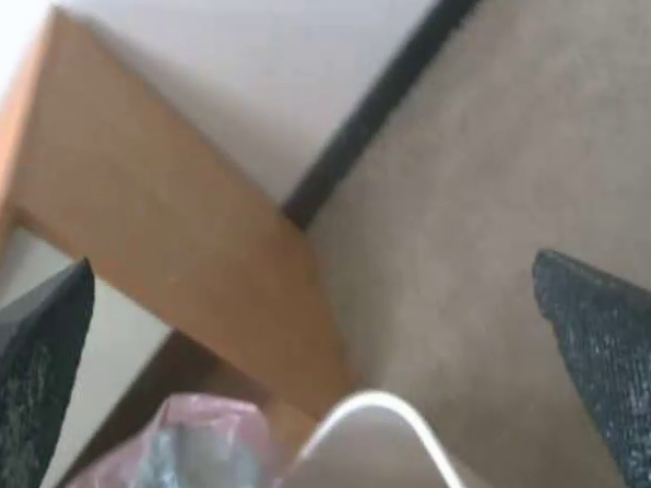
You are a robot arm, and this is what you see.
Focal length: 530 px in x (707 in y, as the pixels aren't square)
Tell me: point (x=439, y=181) or point (x=546, y=385), which is nearer the camera?
Options: point (x=439, y=181) | point (x=546, y=385)
point (x=546, y=385)
Tell me: point (x=21, y=213) or point (x=105, y=199), which is nearer the camera?
Options: point (x=21, y=213) | point (x=105, y=199)
point (x=21, y=213)
Tell me: point (x=186, y=210) or point (x=359, y=33), which is nearer the camera?
Options: point (x=359, y=33) | point (x=186, y=210)
point (x=186, y=210)
Distance of point (x=453, y=354) from the lens?
Options: 61 cm | 172 cm | 103 cm
61 cm
Measure point (x=439, y=181) to point (x=105, y=199), straight line.
Options: 131 cm | 75 cm | 43 cm | 25 cm
43 cm
Q: distance between point (x=546, y=385) and point (x=359, y=33)?
Options: 64 cm | 43 cm | 29 cm
43 cm
